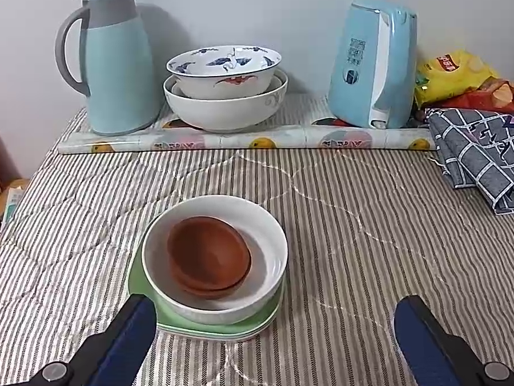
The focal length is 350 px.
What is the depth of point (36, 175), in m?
0.460
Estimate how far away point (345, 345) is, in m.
0.302
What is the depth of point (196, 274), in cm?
28.5
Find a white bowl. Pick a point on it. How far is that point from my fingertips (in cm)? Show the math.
Where the fingertips would meet: pixel (275, 296), depth ≈ 13.1 cm
White bowl: pixel (263, 235), depth ≈ 31.9 cm
Forward = object depth − fingertip depth = 31.9 − 13.1 = 18.8 cm
Right of the fingertips ≈ -1.1 cm
Down from the fingertips ≈ -0.7 cm
Total distance = √(forward² + right² + down²) = √(18.8² + (-1.1)² + (-0.7)²) = 18.8 cm
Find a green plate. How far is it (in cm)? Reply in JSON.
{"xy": [171, 322], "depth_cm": 27.3}
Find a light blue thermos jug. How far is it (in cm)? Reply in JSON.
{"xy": [117, 82], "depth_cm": 47.9}
